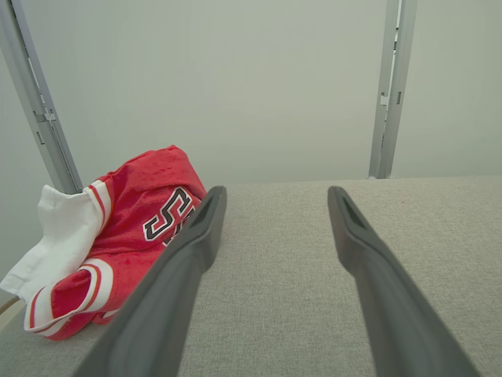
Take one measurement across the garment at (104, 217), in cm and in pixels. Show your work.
True size: about 19.9 cm
Endpoints: (24, 323), (156, 150)
Size in the image = sqrt((156 - 24)^2 + (323 - 150)^2) = 218 px
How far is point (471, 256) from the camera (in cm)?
29.1
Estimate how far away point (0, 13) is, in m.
0.578
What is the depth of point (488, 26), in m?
0.642
